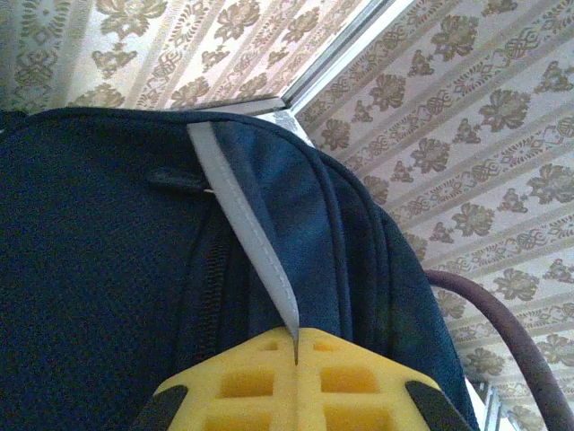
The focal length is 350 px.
Range to the surface at [479, 354], in inches? Answer in JSON.

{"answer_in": 28.1}

Is the surface at [30, 179] or the surface at [222, 109] the nearer one? Answer in JSON.

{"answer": "surface at [30, 179]"}

Find which of the surface at [517, 125] and the surface at [432, 160] lies farther from the camera. Answer in JSON.

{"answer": "surface at [432, 160]"}

Give me the range from the camera to the surface at [357, 88]. Use inches. Answer in JSON.

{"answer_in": 26.5}

What depth would a depth sensor at the camera report for the surface at [513, 215], in inches? Answer in JSON.

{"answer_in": 23.4}

What's the as-the-crow-flies distance from the surface at [513, 215] to the surface at [222, 109], in inches? Answer in JSON.

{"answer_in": 20.8}

